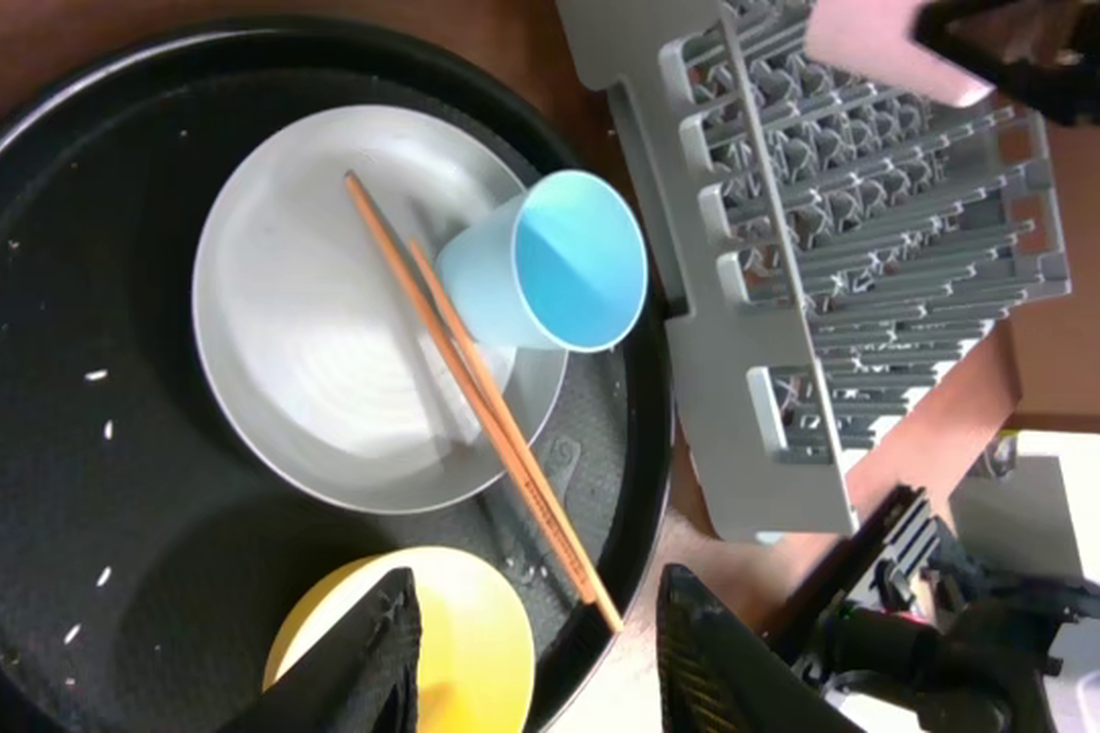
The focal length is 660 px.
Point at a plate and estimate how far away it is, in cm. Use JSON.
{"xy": [341, 398], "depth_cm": 30.2}
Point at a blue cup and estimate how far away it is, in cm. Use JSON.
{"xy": [544, 271], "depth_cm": 30.9}
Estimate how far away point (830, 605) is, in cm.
50.8
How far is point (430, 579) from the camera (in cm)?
29.4
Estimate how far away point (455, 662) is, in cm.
31.0
